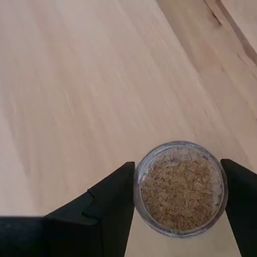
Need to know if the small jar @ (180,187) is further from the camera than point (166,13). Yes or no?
No.

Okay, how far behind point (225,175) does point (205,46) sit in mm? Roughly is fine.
Depth difference is 212 mm.

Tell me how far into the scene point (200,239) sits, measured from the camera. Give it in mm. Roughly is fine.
About 137 mm.

